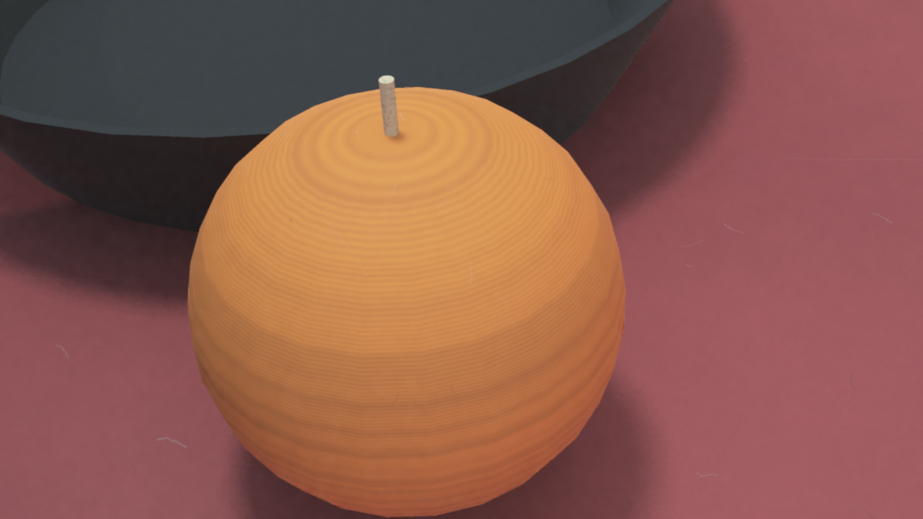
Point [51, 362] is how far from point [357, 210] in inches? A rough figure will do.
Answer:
Best guess: 4 inches.
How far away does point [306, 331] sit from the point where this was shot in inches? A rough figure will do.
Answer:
About 7 inches from the camera.
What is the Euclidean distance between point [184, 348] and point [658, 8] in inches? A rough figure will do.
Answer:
I get 5 inches.
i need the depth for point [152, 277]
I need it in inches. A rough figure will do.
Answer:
11 inches.
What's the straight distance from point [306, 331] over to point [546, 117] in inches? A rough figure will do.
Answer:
Around 5 inches.
